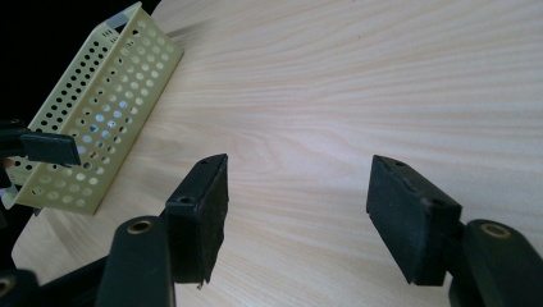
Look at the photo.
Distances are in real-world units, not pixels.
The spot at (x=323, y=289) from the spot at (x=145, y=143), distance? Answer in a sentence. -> The distance is about 0.300 meters.
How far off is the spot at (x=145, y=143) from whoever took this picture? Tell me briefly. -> Maybe 0.365 meters.
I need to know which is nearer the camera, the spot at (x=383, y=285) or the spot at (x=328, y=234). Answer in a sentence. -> The spot at (x=383, y=285) is nearer.
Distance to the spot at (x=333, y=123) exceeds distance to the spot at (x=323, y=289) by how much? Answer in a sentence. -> The spot at (x=333, y=123) is 0.044 meters farther back.
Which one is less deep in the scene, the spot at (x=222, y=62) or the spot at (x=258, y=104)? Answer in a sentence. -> The spot at (x=258, y=104) sits closer.
